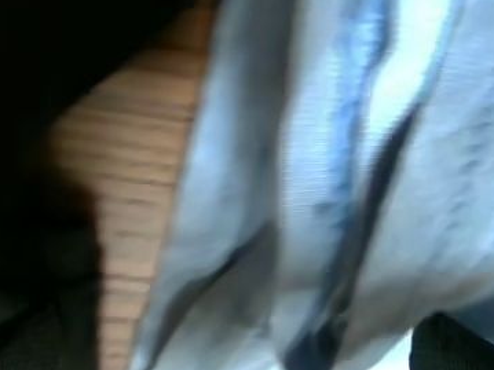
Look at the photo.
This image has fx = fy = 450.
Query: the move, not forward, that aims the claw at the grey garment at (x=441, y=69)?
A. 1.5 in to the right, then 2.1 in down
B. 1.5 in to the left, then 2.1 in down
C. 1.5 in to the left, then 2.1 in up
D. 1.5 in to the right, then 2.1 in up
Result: D
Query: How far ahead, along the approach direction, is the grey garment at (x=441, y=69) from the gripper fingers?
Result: 0.3 in
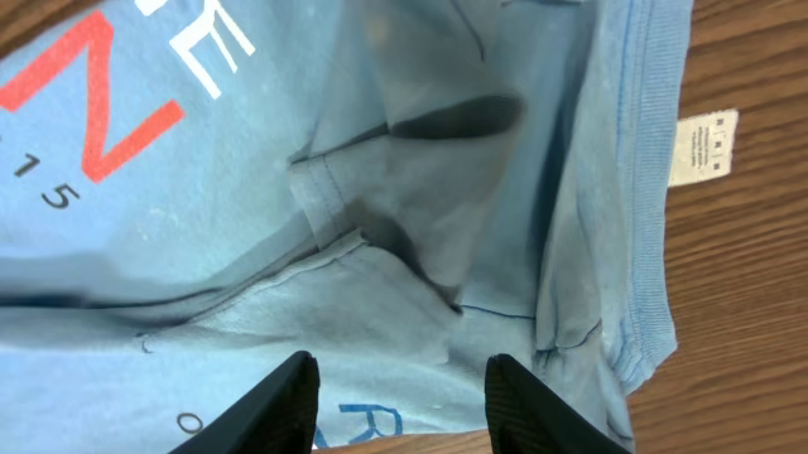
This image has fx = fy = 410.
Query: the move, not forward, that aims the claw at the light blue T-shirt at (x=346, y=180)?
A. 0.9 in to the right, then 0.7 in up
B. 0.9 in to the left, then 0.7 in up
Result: B
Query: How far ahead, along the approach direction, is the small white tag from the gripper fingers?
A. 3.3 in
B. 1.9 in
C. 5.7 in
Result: A
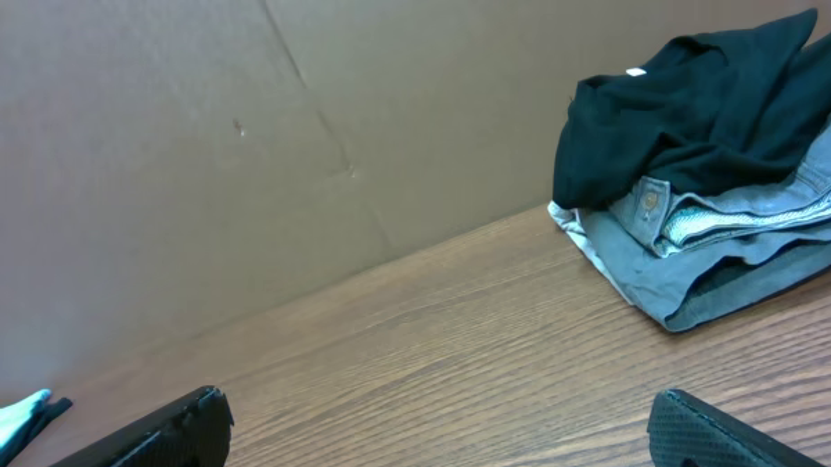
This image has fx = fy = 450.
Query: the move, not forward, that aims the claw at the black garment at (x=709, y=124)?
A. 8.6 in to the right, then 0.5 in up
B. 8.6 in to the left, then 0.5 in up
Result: A
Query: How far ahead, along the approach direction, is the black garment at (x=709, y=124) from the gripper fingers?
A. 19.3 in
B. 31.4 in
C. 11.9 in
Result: C
